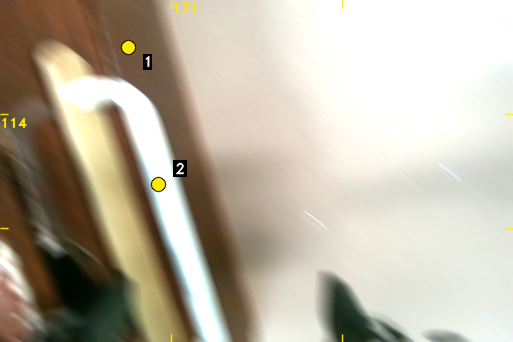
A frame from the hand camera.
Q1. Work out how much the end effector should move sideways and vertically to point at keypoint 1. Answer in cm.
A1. 6.9 centimeters to the left and 13.7 centimeters up.

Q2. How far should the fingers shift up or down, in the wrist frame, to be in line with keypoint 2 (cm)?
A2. 5.6 centimeters up.

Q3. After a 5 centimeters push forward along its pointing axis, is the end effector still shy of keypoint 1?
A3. Yes.

